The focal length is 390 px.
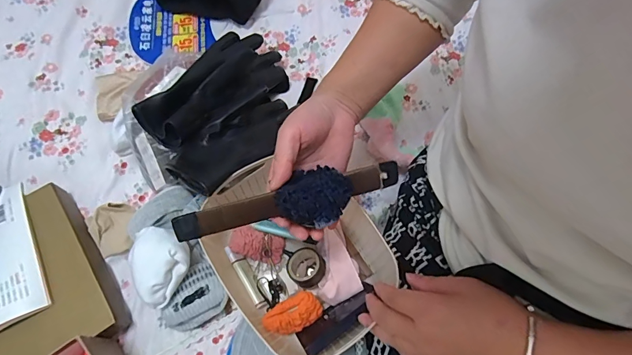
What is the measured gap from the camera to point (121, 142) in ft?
1.745

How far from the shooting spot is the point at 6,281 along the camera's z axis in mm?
423

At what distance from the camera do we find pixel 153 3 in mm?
650

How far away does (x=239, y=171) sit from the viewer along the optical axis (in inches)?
17.10

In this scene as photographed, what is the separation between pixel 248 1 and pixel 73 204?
1.383 ft

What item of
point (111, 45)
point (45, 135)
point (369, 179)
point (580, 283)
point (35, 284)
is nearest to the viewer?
point (580, 283)

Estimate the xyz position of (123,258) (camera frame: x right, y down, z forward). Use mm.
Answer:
(-247, 103, 492)

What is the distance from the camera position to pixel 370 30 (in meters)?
0.391

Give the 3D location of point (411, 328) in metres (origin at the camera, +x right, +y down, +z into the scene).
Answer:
(0.080, 0.126, 0.335)

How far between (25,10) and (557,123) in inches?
31.00

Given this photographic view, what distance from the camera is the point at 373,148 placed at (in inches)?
22.35

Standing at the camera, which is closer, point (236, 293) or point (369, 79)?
point (369, 79)

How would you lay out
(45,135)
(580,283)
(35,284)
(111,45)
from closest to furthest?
(580,283)
(35,284)
(45,135)
(111,45)

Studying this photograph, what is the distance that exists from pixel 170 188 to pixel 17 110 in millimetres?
275

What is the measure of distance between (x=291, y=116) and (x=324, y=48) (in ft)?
1.002

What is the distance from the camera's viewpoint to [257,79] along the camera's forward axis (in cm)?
53.9

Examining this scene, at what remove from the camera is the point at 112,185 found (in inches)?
20.70

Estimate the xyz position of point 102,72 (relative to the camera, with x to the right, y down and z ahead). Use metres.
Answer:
(-0.332, -0.163, 0.585)

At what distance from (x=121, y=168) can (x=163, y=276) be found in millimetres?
195

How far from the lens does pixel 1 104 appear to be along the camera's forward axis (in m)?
0.549

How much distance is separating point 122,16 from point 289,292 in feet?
1.747

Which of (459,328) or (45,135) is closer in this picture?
(459,328)

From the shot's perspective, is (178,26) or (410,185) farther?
(178,26)
